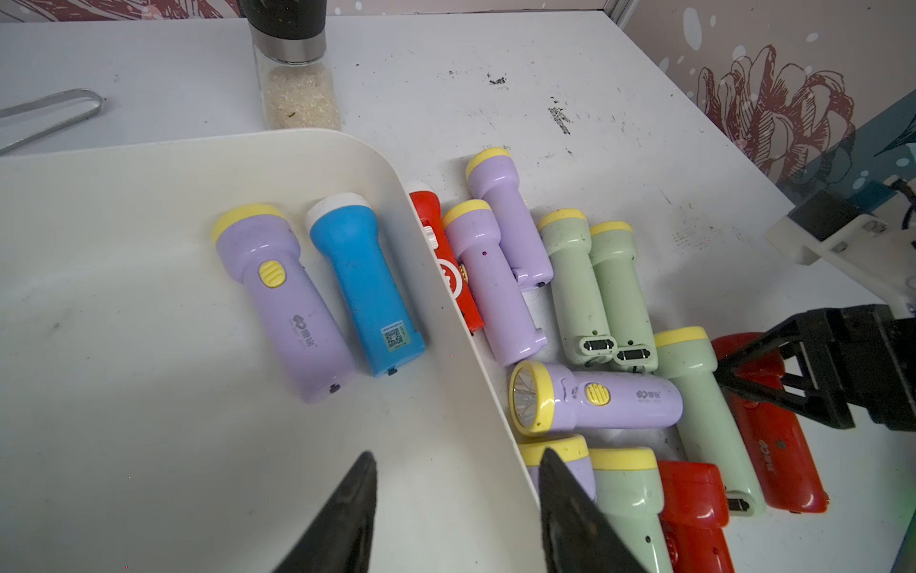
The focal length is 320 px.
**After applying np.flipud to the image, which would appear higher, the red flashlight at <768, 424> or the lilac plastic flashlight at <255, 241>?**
the red flashlight

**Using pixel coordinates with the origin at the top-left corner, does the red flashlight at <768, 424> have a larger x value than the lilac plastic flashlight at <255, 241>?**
yes

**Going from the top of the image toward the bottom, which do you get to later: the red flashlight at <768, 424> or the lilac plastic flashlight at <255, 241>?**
the red flashlight

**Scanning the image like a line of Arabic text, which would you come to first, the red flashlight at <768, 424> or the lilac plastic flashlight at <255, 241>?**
the red flashlight

